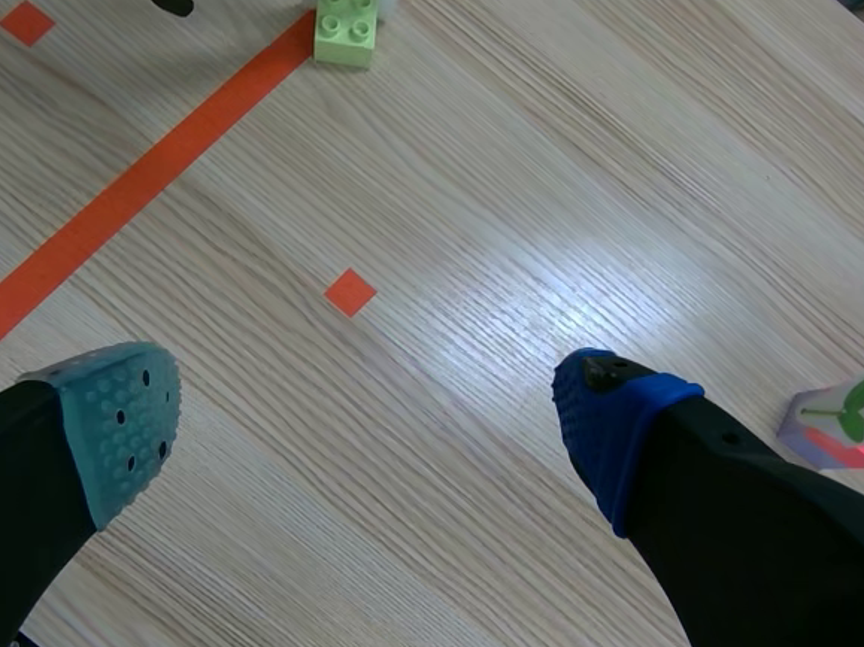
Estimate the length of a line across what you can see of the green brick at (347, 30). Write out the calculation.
Physical span ~ 3.2 cm
Endpoints: (315, 28), (373, 33)
Apparent span = sqrt((373 - 315)**2 + (33 - 28)**2) = 58 px
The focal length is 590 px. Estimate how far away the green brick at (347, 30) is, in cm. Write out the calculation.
Distance from the camera = focal length * physical span / apparent span = 590 * 3.2 / 58 = 32.6 cm
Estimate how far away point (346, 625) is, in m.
0.272
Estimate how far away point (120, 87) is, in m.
0.307
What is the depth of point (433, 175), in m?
0.330
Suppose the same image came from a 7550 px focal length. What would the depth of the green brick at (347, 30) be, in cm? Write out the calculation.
Distance from the camera = focal length * physical span / apparent span = 7550 * 3.2 / 58 = 416.6 cm
